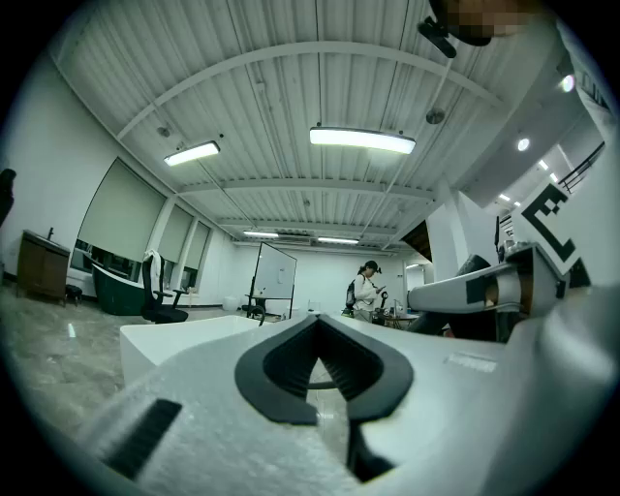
> What is the distance between the camera and the spot at column 331, row 216?
[A] 6.20 m
[B] 3.71 m
[C] 2.23 m
B
> Which one is more in the foreground, the spot at column 264, row 191 or the spot at column 367, row 292?
[A] the spot at column 367, row 292
[B] the spot at column 264, row 191
A
> In this picture, how far from the camera is the spot at column 360, row 114?
[A] 1.33 m
[B] 2.05 m
A
> The spot at column 316, row 308 and the spot at column 443, row 206: which one is nearer to the camera?
[A] the spot at column 316, row 308
[B] the spot at column 443, row 206
B
> Guess how far the spot at column 356, row 267 is from the lens.
[A] 2.63 m
[B] 20.15 m
[C] 10.23 m
[D] 5.19 m
D
> Report the point-to-point distance between the spot at column 316, row 308 and the spot at column 356, row 267.
[A] 0.92 m
[B] 4.39 m
[C] 2.01 m
[D] 0.42 m
C
